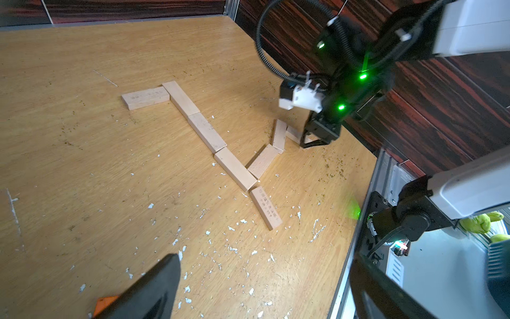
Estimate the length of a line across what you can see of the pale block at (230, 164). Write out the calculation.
Physical size ≈ 9.0 cm
Endpoints: (218, 151), (251, 186)
Apparent size = √((251 - 218)² + (186 - 151)²) = 48 px
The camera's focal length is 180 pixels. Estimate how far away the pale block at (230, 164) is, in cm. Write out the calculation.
Depth = focal length · physical size / apparent size = 180 · 9.0 / 48 = 33.8 cm
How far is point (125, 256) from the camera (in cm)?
22.6
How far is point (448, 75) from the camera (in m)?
0.447
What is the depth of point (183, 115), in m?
0.362
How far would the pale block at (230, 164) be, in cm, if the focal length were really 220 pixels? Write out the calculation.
Depth = focal length · physical size / apparent size = 220 · 9.0 / 48 = 41.2 cm
